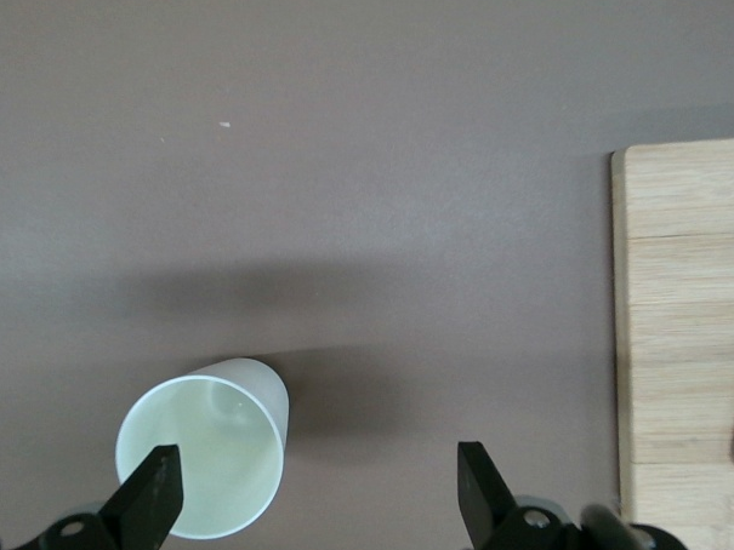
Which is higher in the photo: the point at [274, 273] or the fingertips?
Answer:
the point at [274, 273]
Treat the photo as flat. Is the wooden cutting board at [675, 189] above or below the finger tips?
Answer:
above
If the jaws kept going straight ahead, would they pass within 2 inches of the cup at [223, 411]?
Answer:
no
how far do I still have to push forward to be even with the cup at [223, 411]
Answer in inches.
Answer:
around 4.8 inches
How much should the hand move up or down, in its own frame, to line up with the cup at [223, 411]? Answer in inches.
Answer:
down 1.4 inches
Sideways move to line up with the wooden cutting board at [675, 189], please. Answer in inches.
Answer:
right 7.7 inches
